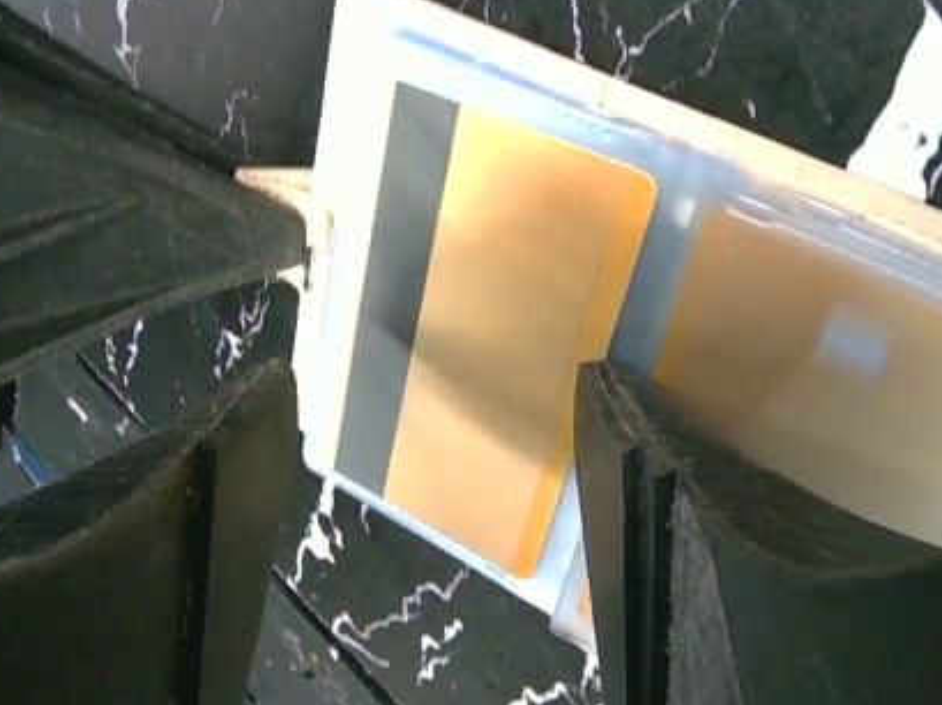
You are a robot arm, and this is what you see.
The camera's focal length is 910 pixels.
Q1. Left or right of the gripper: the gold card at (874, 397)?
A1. Right

